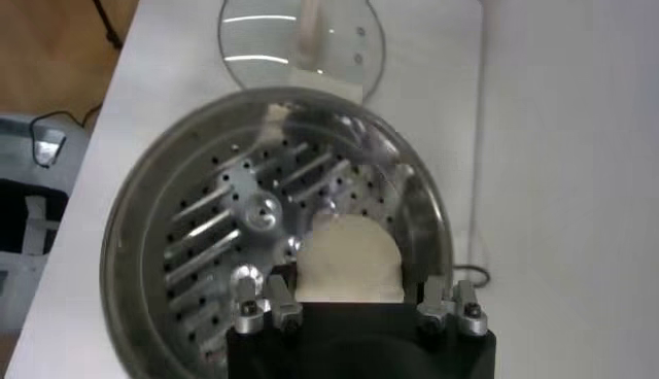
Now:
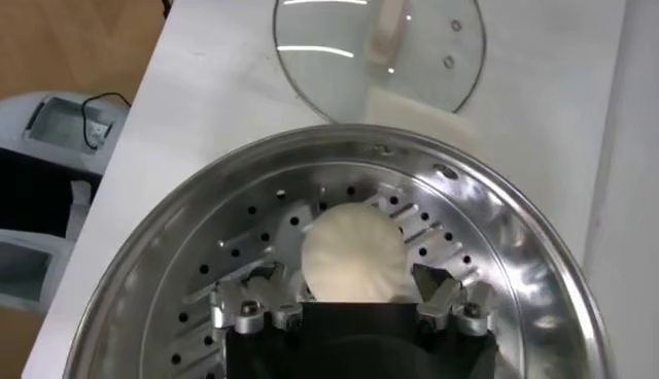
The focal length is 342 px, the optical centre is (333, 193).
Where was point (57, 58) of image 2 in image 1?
out of view
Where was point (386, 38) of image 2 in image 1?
[308, 38]
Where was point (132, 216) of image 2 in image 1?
[110, 196]
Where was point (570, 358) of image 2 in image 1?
[430, 226]
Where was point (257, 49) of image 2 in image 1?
[206, 57]
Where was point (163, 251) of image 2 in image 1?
[155, 186]
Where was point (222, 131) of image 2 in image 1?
hidden
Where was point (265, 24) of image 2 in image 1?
[211, 36]
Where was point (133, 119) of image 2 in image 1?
[104, 117]
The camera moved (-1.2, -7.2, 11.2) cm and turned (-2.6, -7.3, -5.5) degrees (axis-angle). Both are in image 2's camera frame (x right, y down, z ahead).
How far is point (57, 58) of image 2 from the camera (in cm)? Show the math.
In image 1: out of view, so can't triangulate
Estimated depth ≈ 117.3 cm
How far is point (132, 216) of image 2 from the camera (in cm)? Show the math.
In image 1: (110, 196)
Lens distortion: small
Corrected for the turn = (110, 196) rotated by (2.6, 7.3, 5.5) degrees = (169, 163)
Disparity in y = 163 − 216 = -53 px
Pixels from centre = 163 − 193 = -30 px
Depth = (focal length × move down − pixels from centre × move ahead) / disparity = (342 × (-7.2) − (-30) × 11.2) / (-53) = (-2462.4 − (-336)) / (-53) = -2126.4 / (-53) = 40.1 cm
